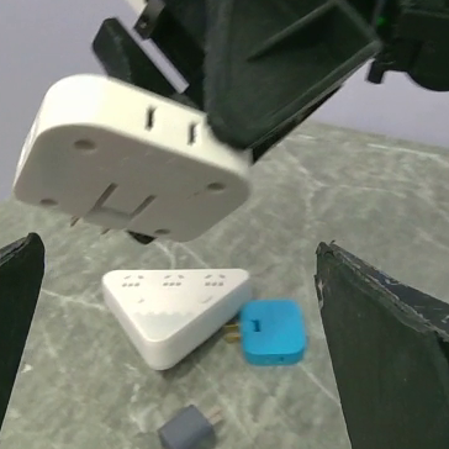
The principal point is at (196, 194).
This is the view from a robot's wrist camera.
With the camera at the origin and axes x right, y down, z forward, what are the coordinates of the white plug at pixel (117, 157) in cm? -2.1, -1.0, 12.9
Give the 3D coordinates of the white power strip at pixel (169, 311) relative to the camera origin, in cm, with the axis convention x right, y down, z forward. -2.4, 10.5, 43.2
